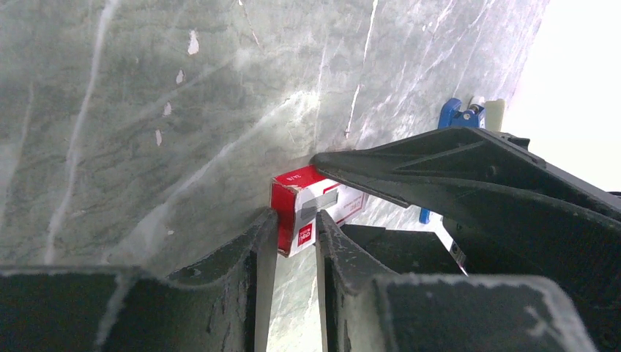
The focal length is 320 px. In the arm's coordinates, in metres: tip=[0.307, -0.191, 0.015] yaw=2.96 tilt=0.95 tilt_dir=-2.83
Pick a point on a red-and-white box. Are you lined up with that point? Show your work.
Red-and-white box: at (307, 193)
Going straight down, the gripper lands at: (296, 215)
Error right in the image ≈ 0.003 m
Error up in the image ≈ 0.011 m
Image right, in the arm's axes = (cos(yaw), sin(yaw)) = (cos(2.96), sin(2.96)) = (-0.984, 0.181)
Image up, in the arm's axes = (-sin(yaw), cos(yaw)) = (-0.181, -0.984)
Move = error right × image right + error up × image up = 0.003 × (-0.984, 0.181) + 0.011 × (-0.181, -0.984) = (-0.005, -0.010) m
Goal = tip + move = (0.307, -0.191) + (-0.005, -0.010) = (0.302, -0.201) m
Distance to move = √((-0.005)² + (-0.010)²) = 0.011 m
Lined up (within 0.02 m)? 0.011 < 0.02, so yes
